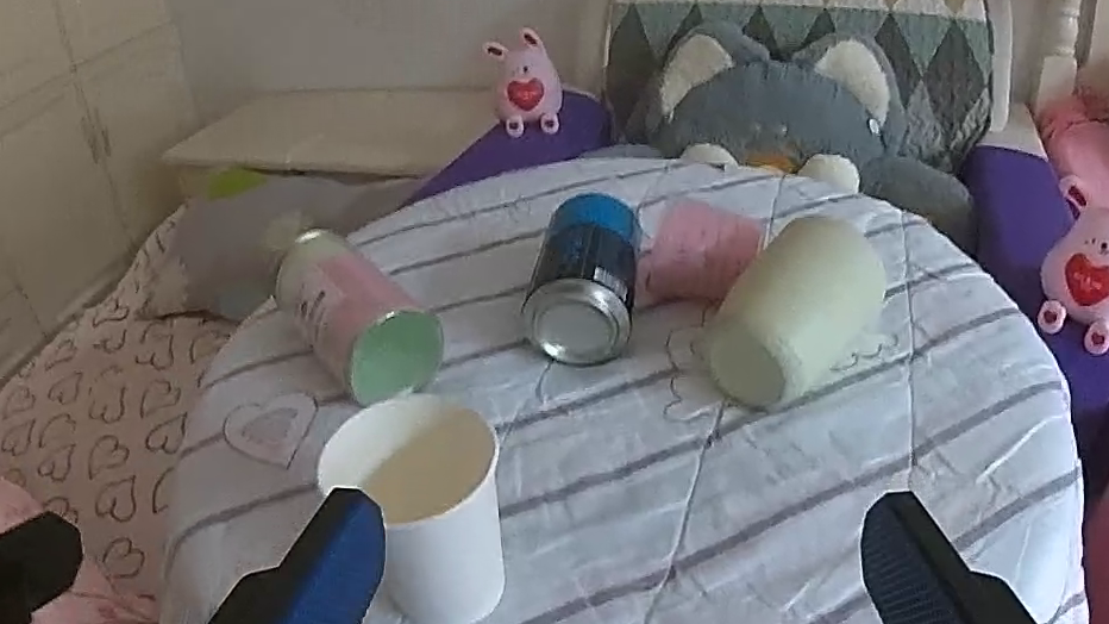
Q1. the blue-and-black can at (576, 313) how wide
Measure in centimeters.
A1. 6.0 centimeters.

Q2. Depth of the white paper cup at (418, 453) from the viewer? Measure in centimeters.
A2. 29.1 centimeters.

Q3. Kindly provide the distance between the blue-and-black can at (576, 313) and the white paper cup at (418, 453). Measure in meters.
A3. 0.151 meters.

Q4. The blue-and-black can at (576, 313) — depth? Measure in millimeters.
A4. 419 millimeters.

